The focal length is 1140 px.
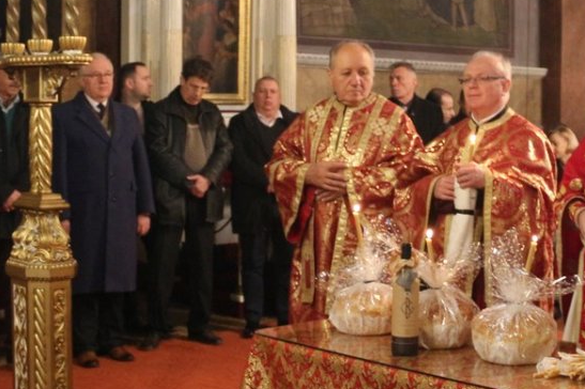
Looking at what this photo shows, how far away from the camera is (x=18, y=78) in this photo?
13.7ft

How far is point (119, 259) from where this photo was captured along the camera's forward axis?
6664mm

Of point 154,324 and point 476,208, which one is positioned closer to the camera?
point 476,208

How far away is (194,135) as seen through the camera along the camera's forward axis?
290 inches

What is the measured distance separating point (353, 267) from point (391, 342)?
19.6 inches

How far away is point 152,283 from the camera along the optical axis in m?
7.21

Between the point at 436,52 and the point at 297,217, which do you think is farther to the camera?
the point at 436,52

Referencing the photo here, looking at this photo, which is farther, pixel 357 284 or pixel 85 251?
pixel 85 251

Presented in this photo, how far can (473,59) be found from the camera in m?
4.48

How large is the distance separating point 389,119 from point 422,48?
23.6 feet

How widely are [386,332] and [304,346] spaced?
30 centimetres

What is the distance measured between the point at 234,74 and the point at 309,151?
4.64m

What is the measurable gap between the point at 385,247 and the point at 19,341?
142 centimetres

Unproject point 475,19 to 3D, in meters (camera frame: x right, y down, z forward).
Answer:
(2.04, -1.95, 12.60)

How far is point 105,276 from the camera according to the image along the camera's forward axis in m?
6.62

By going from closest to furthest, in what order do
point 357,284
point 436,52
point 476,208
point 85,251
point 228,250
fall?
1. point 357,284
2. point 476,208
3. point 85,251
4. point 228,250
5. point 436,52

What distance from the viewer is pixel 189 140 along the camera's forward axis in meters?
7.35

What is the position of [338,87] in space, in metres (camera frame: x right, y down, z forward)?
(0.20, -0.47, 4.92)

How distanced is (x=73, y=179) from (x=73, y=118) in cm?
35

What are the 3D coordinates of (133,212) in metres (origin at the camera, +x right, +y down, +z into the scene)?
(-0.95, 0.11, 6.81)

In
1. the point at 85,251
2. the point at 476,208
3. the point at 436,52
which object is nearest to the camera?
the point at 476,208

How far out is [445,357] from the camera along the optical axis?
324cm

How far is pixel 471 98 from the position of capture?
4500 millimetres
